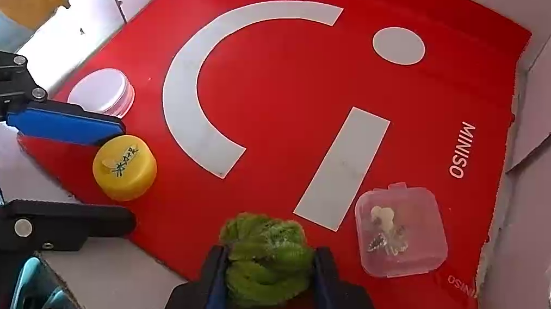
Can I get the width of the green yarn at (271, 256)? In centimetres, please. Number only.
=> 2.8
